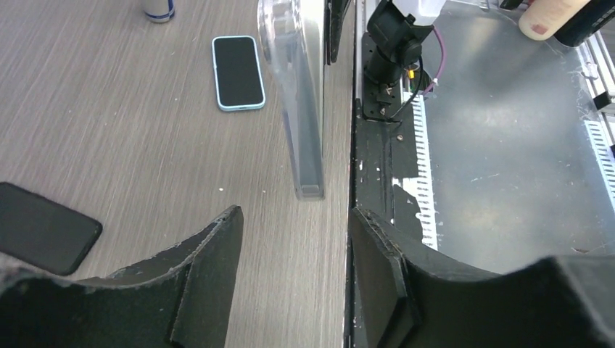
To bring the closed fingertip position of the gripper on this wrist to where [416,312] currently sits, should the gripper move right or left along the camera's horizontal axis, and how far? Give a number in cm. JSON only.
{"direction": "right", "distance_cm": 2.7}

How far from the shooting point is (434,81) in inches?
23.30

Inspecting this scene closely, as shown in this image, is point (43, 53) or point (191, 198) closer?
point (191, 198)

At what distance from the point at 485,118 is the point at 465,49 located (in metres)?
0.168

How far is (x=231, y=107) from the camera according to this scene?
0.505 m

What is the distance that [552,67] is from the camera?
665mm

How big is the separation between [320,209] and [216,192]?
0.155m

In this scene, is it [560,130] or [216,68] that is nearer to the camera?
[216,68]

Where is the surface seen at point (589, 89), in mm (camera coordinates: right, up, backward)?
(594, 179, -653)

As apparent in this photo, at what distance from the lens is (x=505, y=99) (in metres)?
0.608

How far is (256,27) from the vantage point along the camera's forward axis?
1.939ft

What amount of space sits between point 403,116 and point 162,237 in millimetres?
433

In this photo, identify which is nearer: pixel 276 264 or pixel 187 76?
pixel 276 264

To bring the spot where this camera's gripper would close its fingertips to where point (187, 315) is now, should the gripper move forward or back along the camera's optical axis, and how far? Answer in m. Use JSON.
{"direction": "back", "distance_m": 0.075}

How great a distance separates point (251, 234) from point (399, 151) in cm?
27.7

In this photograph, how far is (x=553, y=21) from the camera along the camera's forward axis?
64.1cm

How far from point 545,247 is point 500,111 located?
0.845ft

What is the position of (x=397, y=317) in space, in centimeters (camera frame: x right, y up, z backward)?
(2.4, -3.8, -8.2)

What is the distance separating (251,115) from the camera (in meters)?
0.515

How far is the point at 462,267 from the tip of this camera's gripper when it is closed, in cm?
8.2

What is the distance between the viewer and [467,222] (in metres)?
0.492

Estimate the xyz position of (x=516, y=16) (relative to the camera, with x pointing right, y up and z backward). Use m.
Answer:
(0.481, 0.364, -0.713)

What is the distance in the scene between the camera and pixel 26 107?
464mm

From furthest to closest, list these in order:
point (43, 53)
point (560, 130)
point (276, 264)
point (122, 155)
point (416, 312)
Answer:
1. point (560, 130)
2. point (43, 53)
3. point (122, 155)
4. point (276, 264)
5. point (416, 312)

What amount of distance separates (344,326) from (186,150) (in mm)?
337

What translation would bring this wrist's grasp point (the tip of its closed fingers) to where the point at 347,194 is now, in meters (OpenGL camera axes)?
(0.064, -0.012, -0.336)

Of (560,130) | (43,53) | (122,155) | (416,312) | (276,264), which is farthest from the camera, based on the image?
(560,130)
